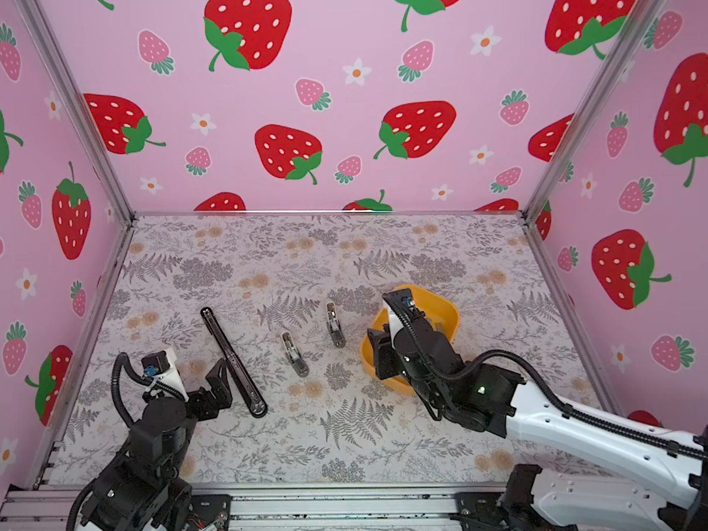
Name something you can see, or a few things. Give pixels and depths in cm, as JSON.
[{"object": "beige mini stapler", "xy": [333, 325], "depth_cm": 98.7}]
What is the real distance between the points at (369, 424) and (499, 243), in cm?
63.7
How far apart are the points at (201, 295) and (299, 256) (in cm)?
27.4
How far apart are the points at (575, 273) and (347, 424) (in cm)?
71.4
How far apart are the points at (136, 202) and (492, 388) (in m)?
1.065
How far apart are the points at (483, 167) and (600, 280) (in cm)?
39.9
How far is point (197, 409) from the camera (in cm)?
69.4
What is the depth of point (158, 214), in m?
1.248
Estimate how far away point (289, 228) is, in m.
1.205
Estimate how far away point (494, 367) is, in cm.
57.0
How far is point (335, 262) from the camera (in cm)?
113.2
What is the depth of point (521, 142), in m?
1.094
